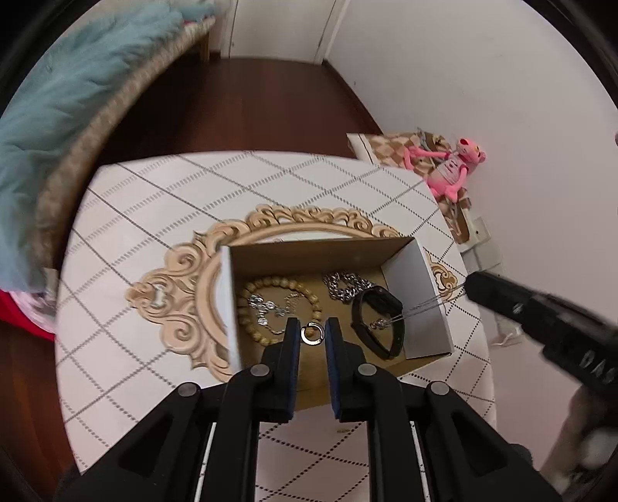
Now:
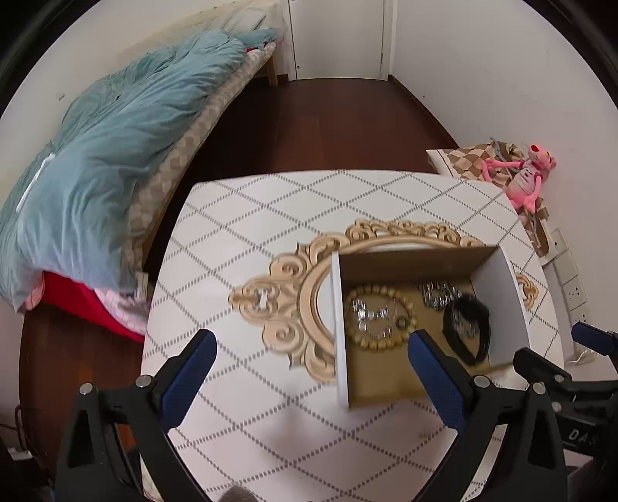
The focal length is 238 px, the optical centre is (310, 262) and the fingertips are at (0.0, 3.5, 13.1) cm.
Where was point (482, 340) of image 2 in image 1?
[396, 333]
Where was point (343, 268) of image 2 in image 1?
[235, 260]
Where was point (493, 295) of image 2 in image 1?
[405, 287]
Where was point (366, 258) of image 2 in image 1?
[262, 249]
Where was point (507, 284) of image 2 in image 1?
[421, 275]
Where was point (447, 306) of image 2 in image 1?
[355, 298]
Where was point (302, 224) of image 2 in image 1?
[201, 210]
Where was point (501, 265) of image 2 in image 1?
[415, 257]
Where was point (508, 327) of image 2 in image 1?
[424, 319]
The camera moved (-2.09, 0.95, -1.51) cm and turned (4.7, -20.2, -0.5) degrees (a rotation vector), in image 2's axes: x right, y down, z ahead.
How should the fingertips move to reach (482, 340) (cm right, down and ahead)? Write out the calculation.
Same point in image 1: (396, 333)
Lens distortion: too large to triangulate
Depth ~ 19.8 cm
Right of the camera ~ 18.7 cm
Down from the camera ~ 8.5 cm
Offset = (right, down, depth) - fingertips = (18.7, 8.5, 19.8) - (0.0, 3.5, 13.1) = (18.7, 5.0, 6.7) cm
Between the fingers? no
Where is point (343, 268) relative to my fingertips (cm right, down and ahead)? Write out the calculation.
Same point in image 1: (235, 260)
Lens distortion: small
Without the rotation = (235, 260) rotated by (-4.7, 20.2, 0.5) degrees = (321, 279)
Parallax in x = 321 - 343 = -22 px
Pixels from centre = 321 - 310 = 11 px
Depth = (focal length * move right - pixels from centre * move ahead) / parallax = (238 * (-2.09) - 11 * (-1.51)) / (-22) = (-497.42 - (-16.61)) / (-22) = -480.81 / (-22) = 21.9 cm
Right of the camera = (x - centre x) * depth / focal length = (343 - 310) * 21.9 / 238 = 3.0 cm
Down from the camera = (y - centre y) * depth / focal length = (268 - 262) * 21.9 / 238 = 0.6 cm
Offset = (right, down, depth) - fingertips = (3.0, 0.6, 21.9) - (0.0, 3.5, 13.1) = (3.0, -2.9, 8.8) cm
Between the fingers? no
